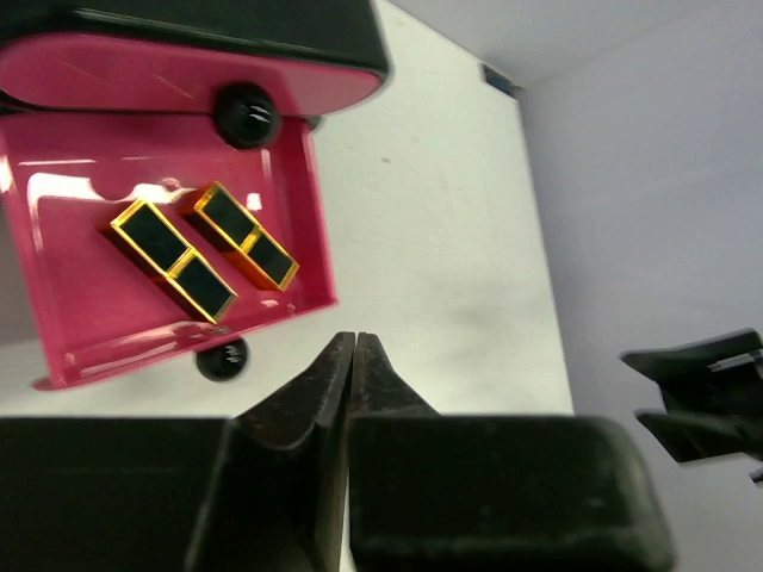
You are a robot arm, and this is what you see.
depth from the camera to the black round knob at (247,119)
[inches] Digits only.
8.2
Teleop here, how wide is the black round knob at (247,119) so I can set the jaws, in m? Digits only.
0.028
